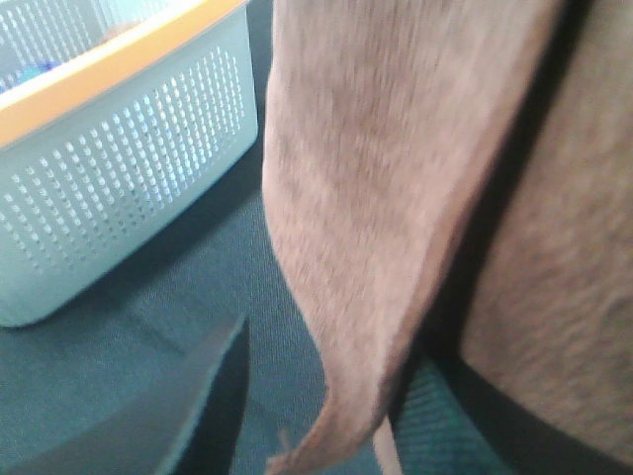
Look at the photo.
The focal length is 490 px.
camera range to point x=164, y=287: 40.9 cm
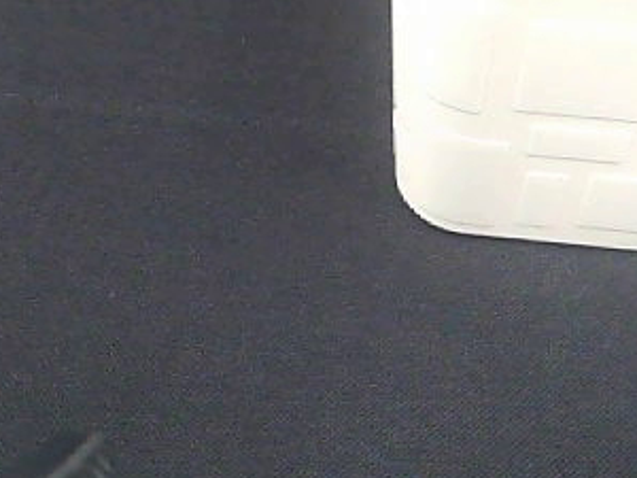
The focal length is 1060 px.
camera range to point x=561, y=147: 38.3 cm
